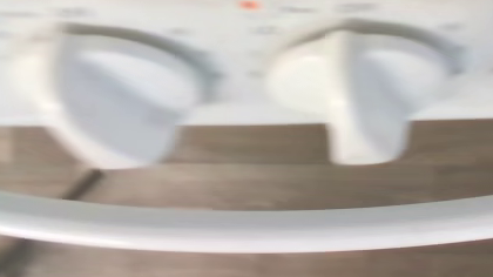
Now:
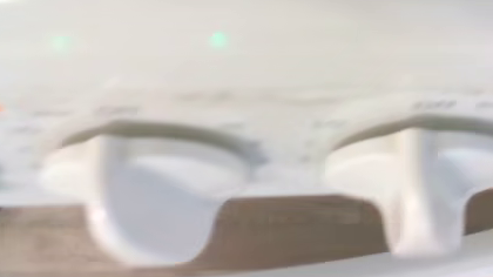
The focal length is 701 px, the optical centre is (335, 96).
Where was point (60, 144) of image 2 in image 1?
[291, 45]
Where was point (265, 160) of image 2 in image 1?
[461, 70]
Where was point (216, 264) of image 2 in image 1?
hidden
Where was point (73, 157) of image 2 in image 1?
[310, 53]
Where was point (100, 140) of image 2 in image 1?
[340, 34]
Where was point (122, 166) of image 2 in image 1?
[357, 58]
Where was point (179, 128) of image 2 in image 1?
[402, 28]
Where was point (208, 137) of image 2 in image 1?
[423, 40]
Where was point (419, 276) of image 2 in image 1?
out of view
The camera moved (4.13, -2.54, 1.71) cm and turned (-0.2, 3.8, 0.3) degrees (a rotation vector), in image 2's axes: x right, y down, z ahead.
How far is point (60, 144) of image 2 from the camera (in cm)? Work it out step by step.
In image 1: (291, 45)
Lens distortion: small
With the camera's turn undone = (291, 45) rotated by (0.2, -3.8, -0.3) degrees = (244, 43)
Disparity in x = 244 - 60 = 184 px
Pixels from centre = 244 - 335 = -91 px
Depth = (focal length * move right - pixels from centre * move ahead) / disparity = (701 * 4.13 - (-91) * 1.71) / 184 = (2895.13 - (-155.61)) / 184 = 3050.74 / 184 = 16.6 cm
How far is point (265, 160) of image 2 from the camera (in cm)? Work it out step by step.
In image 1: (461, 70)
Lens distortion: small
With the camera's turn undone = (461, 70) rotated by (0.2, -3.8, -0.3) degrees = (413, 67)
Disparity in x = 413 - 265 = 148 px
Pixels from centre = 413 - 335 = 78 px
Depth = (focal length * move right - pixels from centre * move ahead) / disparity = (701 * 4.13 - 78 * 1.71) / 148 = (2895.13 - 133.38) / 148 = 2761.75 / 148 = 18.7 cm
